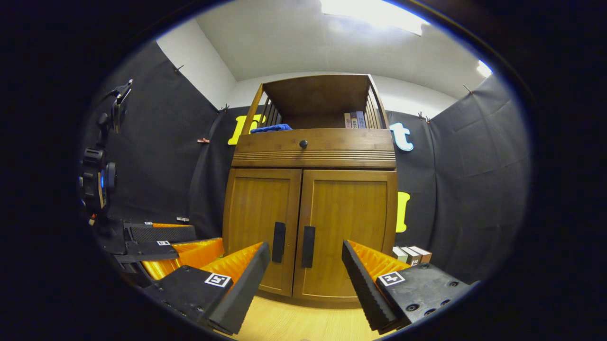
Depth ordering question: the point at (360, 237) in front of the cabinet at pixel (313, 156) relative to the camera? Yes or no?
yes

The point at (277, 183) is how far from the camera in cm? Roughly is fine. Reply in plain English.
Roughly 45 cm.

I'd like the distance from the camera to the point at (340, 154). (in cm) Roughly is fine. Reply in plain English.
About 43 cm.

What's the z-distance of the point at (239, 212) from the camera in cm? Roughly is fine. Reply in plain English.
That's 45 cm.

